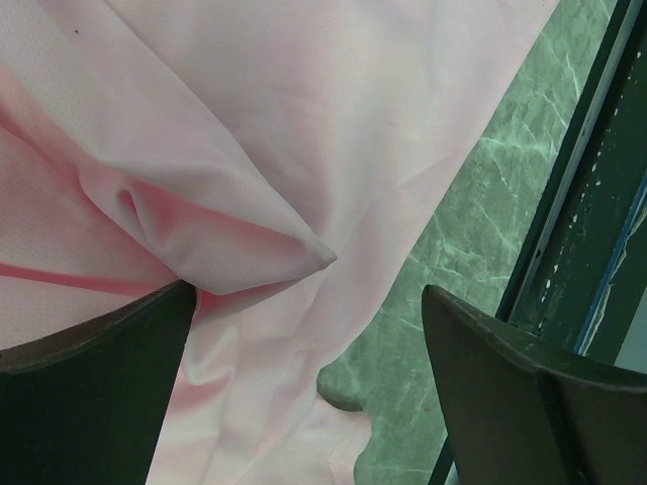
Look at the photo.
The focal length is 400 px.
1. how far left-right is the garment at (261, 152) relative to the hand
0.022 m left
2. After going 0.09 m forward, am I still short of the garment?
no
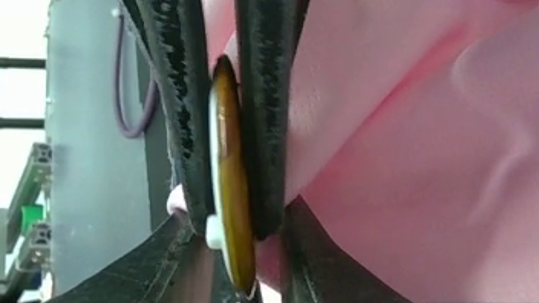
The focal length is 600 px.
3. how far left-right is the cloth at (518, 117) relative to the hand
0.074 m right
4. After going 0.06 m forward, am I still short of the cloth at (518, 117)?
no
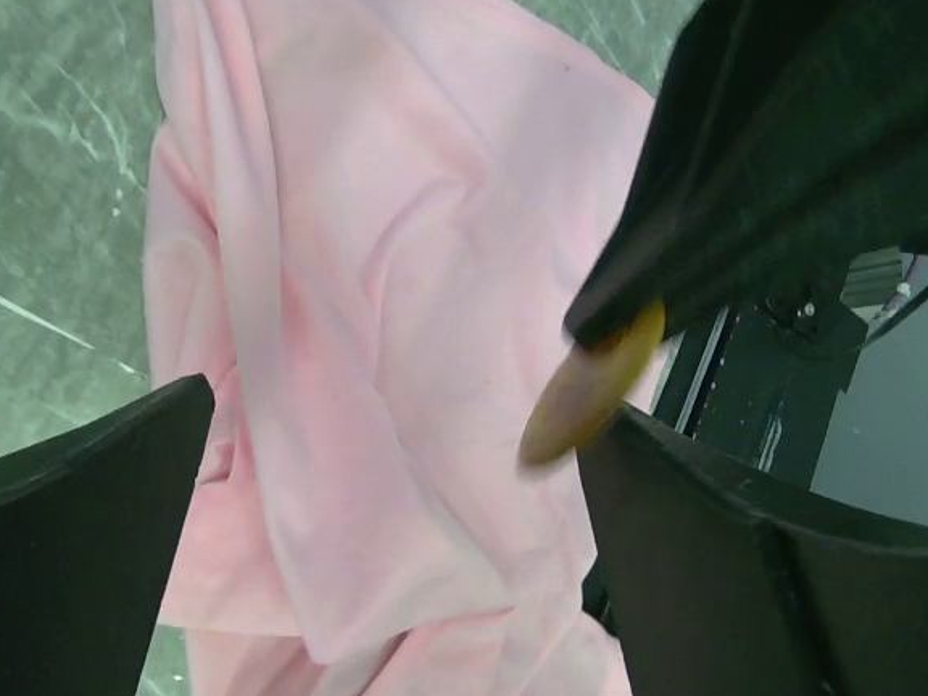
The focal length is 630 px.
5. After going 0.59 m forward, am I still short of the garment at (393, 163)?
no
